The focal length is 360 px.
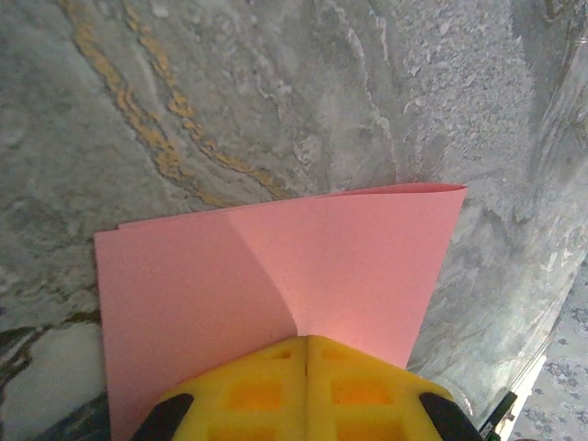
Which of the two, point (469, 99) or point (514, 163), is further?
point (514, 163)

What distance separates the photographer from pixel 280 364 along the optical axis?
2.91 inches

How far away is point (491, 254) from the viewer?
180 millimetres

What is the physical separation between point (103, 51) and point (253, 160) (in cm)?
2.7

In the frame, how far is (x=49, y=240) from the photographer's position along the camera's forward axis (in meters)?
0.045

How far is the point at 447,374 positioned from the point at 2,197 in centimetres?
22.7

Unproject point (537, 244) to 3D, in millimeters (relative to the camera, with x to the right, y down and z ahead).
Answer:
(165, 16, 247)

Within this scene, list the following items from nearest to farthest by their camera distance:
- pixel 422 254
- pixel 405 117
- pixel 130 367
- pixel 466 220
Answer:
pixel 130 367 < pixel 405 117 < pixel 422 254 < pixel 466 220

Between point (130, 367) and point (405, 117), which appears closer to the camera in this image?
point (130, 367)

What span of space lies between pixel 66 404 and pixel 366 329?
78 mm

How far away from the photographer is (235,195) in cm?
6.2

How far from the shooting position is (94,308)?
0.172 feet

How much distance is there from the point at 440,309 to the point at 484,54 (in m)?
0.103

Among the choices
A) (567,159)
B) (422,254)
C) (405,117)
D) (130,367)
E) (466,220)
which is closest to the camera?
(130,367)

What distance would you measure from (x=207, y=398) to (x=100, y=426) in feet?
0.060

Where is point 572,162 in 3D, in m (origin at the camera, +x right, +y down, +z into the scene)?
(0.176, -0.038, 0.229)

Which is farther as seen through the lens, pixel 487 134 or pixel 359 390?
pixel 487 134

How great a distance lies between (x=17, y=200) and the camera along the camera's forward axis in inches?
1.64

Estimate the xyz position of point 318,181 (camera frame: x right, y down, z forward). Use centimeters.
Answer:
(0.4, -0.8, 7.5)

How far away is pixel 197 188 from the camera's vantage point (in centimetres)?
5.7

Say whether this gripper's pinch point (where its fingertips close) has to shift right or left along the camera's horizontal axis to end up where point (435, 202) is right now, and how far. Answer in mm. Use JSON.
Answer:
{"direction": "right", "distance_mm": 40}

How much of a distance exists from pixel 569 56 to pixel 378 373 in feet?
0.534

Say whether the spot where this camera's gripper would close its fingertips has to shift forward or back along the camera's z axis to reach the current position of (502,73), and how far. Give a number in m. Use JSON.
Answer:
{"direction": "forward", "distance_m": 0.022}

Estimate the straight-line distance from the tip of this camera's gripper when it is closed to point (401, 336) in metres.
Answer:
0.050

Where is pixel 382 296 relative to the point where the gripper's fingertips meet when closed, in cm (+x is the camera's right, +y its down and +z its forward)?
(2.4, -1.2, 1.5)

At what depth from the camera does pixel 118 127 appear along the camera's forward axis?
46 mm

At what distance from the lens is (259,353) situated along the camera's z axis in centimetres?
7.9
